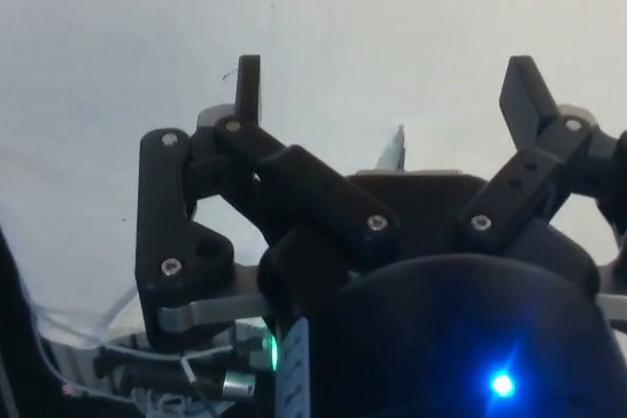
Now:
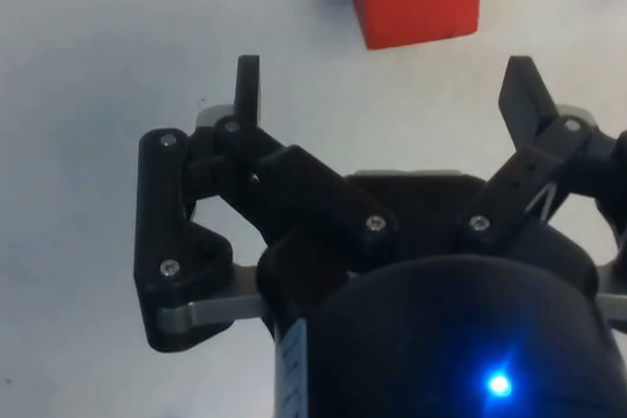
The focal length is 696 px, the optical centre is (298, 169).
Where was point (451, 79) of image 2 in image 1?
out of view
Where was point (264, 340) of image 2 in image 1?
hidden
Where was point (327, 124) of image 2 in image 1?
[365, 23]
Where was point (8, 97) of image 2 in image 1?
[129, 5]
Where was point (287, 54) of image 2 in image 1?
out of view
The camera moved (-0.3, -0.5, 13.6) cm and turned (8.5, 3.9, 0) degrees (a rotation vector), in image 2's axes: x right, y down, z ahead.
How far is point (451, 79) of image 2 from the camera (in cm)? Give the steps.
In image 1: out of view, so can't triangulate
Depth: about 38.6 cm
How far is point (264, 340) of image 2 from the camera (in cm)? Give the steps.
In image 1: hidden, so can't triangulate
Depth: about 51.8 cm
